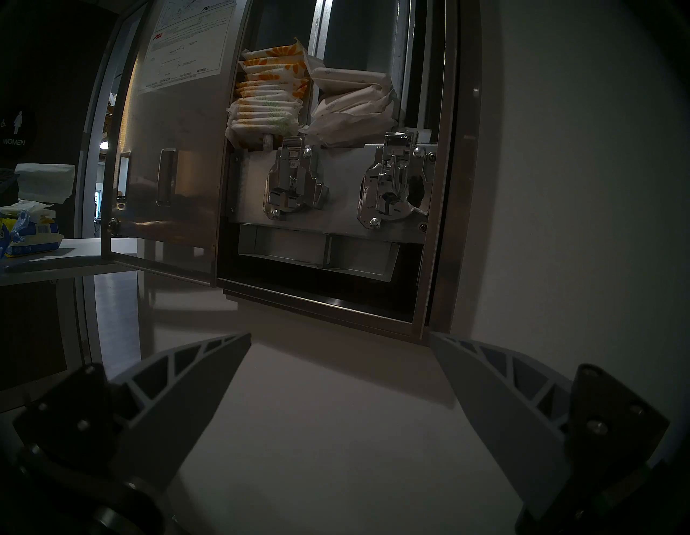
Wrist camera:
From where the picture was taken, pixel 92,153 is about 129.3 centimetres away.
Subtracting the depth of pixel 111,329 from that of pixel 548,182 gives -155.9 centimetres.
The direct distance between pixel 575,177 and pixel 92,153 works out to 213.4 centimetres.
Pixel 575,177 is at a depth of 23.0 centimetres.
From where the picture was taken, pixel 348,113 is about 27.3 centimetres away.
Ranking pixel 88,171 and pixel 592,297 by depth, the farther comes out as pixel 88,171.
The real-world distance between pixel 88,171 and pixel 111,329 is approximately 121.3 centimetres.
